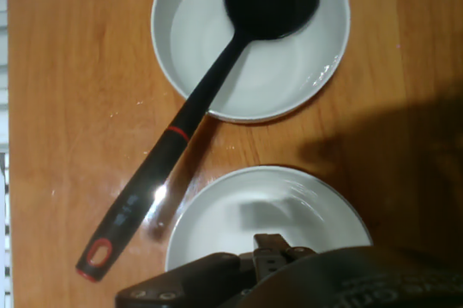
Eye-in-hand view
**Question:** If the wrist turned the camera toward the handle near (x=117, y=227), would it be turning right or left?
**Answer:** Left

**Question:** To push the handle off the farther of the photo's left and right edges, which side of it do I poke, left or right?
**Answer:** Left

